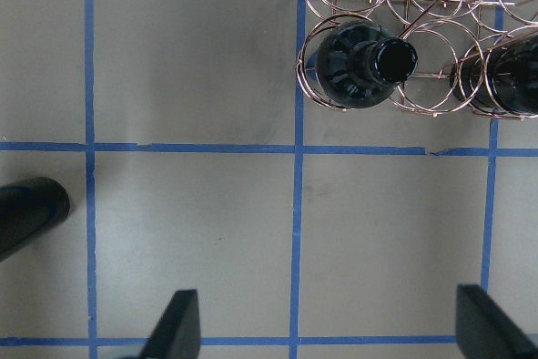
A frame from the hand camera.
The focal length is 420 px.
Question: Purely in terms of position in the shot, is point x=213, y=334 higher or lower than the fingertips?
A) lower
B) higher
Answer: A

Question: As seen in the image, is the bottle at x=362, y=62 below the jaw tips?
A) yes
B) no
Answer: B

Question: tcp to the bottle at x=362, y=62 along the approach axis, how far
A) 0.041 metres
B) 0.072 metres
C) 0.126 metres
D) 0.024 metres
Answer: C

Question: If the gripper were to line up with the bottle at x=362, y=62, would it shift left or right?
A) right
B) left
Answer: A

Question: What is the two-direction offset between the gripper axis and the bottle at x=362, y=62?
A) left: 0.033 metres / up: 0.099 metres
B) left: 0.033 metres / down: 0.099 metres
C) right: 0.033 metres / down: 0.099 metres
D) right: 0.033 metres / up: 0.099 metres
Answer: D

